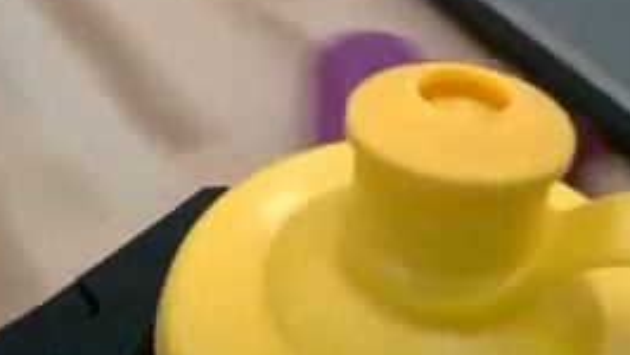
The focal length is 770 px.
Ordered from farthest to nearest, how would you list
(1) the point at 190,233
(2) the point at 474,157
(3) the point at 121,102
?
(3) the point at 121,102 → (1) the point at 190,233 → (2) the point at 474,157

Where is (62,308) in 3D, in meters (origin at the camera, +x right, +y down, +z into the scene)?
(-0.023, 0.012, 0.070)

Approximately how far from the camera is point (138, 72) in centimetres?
49.7

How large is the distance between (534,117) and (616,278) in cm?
2.7

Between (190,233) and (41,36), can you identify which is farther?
(41,36)

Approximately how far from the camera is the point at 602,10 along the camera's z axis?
1.867 metres

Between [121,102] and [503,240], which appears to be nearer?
[503,240]

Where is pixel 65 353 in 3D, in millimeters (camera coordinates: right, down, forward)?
(-20, 14, 64)

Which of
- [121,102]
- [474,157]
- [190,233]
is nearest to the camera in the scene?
[474,157]

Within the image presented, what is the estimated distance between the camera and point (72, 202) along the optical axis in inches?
17.27

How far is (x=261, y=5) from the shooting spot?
54.0 centimetres

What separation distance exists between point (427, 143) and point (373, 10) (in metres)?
0.503

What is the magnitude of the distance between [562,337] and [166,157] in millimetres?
416

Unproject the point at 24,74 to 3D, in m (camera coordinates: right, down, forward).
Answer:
(-0.186, -0.066, 0.488)

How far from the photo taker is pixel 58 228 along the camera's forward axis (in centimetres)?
42.9

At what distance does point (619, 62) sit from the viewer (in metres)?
1.771

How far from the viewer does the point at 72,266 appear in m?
0.417

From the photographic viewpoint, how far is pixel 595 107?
492 mm

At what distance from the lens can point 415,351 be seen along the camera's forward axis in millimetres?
57

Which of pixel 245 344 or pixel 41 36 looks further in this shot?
pixel 41 36

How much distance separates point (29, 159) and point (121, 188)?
2.34 inches

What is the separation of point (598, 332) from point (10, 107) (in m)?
0.464

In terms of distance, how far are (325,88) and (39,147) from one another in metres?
0.175
